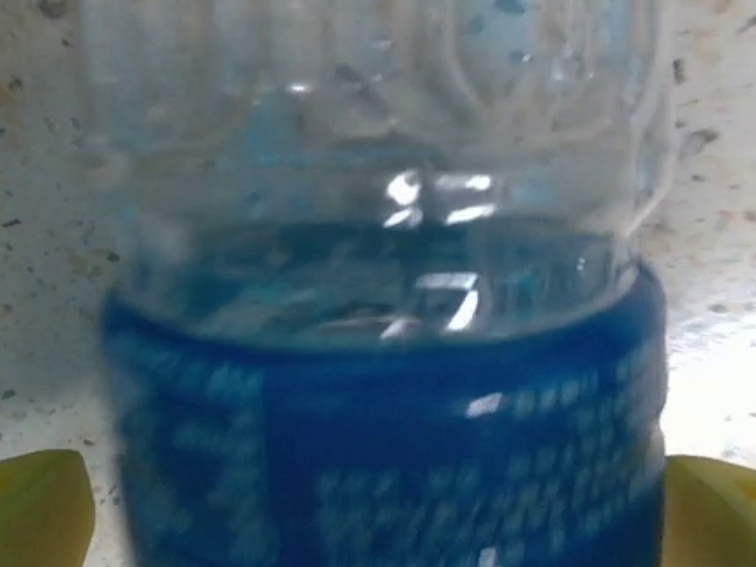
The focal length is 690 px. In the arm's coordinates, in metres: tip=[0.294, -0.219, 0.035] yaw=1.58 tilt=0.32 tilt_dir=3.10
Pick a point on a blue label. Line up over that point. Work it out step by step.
Blue label: at (386, 485)
Spot straight below the gripper: (368, 488)
Gap right in the image ≈ 0.002 m
Gap up in the image ≈ 0.011 m
Image right, in the arm's axes = (cos(yaw), sin(yaw)) = (cos(1.58), sin(1.58)) = (-0.009, 1.000)
Image up, in the arm's axes = (-sin(yaw), cos(yaw)) = (-1.000, -0.009)
Move = gap right × image right + gap up × image up = 0.002 × (-0.009, 1.000) + 0.011 × (-1.000, -0.009) = (-0.011, 0.002) m
Goal = tip + move = (0.294, -0.219) + (-0.011, 0.002) = (0.283, -0.217) m
Length of the move = √((-0.011)² + 0.002²) = 0.011 m
Lined up before the move (within 0.02 m)? 0.011 < 0.02, so yes
